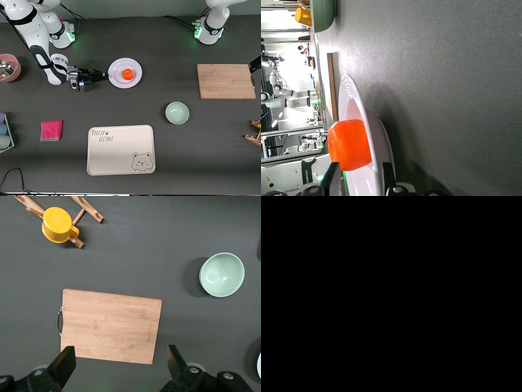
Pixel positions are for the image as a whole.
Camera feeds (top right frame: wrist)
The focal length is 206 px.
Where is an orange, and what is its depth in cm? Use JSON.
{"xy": [351, 144], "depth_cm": 20.7}
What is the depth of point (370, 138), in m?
0.165
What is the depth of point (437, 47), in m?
0.128
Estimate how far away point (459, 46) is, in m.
0.109
